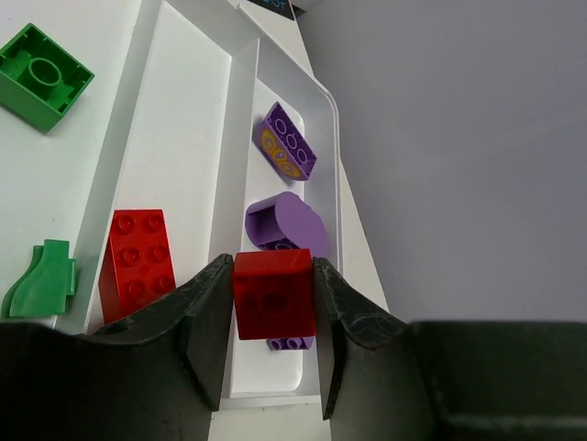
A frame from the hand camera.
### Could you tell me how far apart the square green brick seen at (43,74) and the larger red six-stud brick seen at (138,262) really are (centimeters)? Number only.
9.7

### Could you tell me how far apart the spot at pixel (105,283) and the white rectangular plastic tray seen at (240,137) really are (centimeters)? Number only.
13.6

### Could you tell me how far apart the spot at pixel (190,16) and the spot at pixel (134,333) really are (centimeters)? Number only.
27.0

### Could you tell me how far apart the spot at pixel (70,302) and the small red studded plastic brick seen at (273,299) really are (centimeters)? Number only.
9.1

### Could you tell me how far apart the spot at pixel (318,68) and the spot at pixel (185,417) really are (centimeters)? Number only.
48.5

